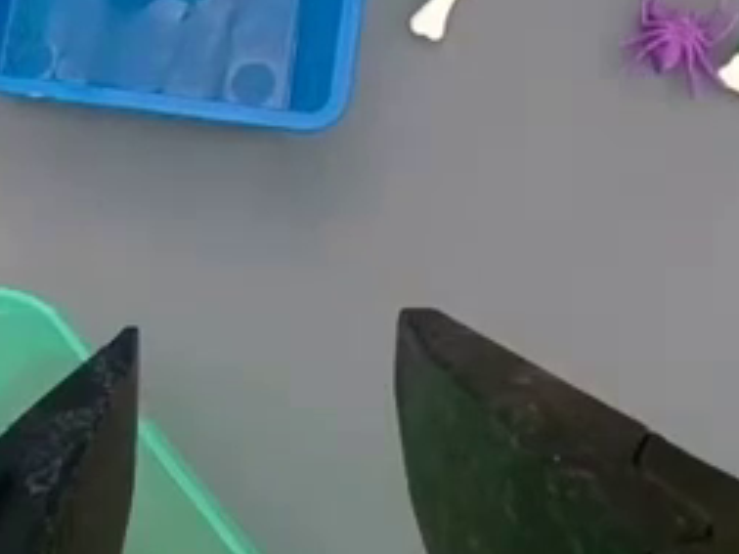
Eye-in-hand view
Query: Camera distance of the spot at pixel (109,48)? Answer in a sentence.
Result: As far as I can tell, the spot at pixel (109,48) is 26 cm from the camera.
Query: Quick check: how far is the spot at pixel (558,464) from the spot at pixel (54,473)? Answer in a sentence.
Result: The distance from the spot at pixel (558,464) to the spot at pixel (54,473) is 4 cm.
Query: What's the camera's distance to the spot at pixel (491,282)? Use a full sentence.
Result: The camera's distance to the spot at pixel (491,282) comes out to 26 cm.
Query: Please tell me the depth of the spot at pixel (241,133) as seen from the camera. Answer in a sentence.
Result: The camera sees the spot at pixel (241,133) at a depth of 26 cm.
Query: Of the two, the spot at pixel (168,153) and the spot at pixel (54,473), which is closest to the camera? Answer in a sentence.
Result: Checking the spot at pixel (168,153) against the spot at pixel (54,473), the one with less depth is the spot at pixel (54,473).
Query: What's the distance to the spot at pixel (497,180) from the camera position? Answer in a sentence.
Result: In this image, the depth of the spot at pixel (497,180) is roughly 27 cm.
